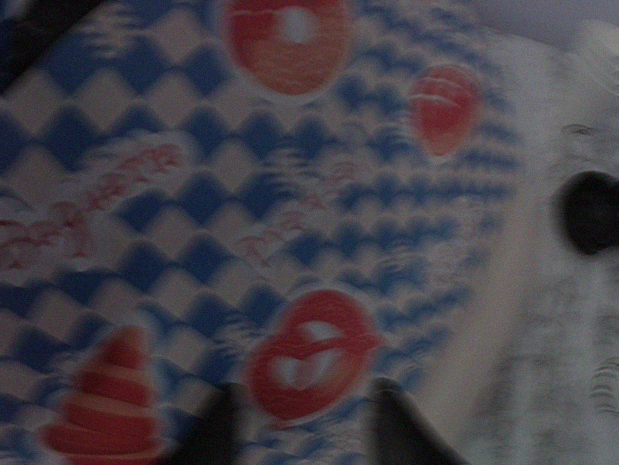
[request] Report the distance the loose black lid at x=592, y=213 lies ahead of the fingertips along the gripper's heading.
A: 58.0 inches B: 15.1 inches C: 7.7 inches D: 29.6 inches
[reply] C
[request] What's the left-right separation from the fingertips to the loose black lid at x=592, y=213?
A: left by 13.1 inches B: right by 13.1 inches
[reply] B
